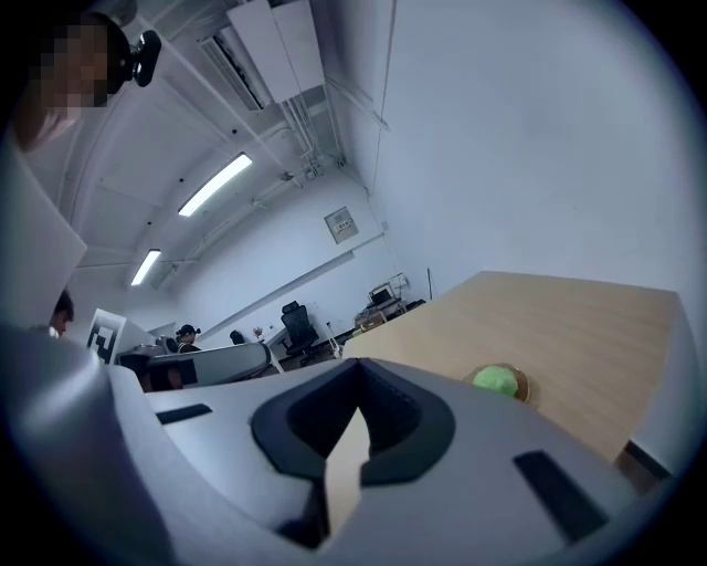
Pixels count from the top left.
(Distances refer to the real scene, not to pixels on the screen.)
### Now find how far pixel (218, 240) is from pixel (313, 155).
The real-world distance between pixel (313, 155) and pixel (218, 240) is approximately 2.90 metres.

### Now find how far pixel (214, 206) is from pixel (383, 293).
The real-world distance between pixel (383, 293) and pixel (214, 206) is approximately 3.54 metres.

### Now find how far pixel (265, 271) is from pixel (363, 255).
The real-world distance between pixel (363, 255) and pixel (265, 271) is approximately 2.04 metres.

### For pixel (218, 240) and pixel (214, 206), which is farther from the camera?
Comparing pixel (214, 206) and pixel (218, 240), the more distant object is pixel (218, 240).

### Could you figure out which of pixel (265, 271) and pixel (313, 155) is farther away?
Depth comparison of pixel (265, 271) and pixel (313, 155): the farther is pixel (265, 271).

### Find the distance between pixel (363, 255) and the camera.
Measured from the camera, pixel (363, 255) is 3.08 metres away.

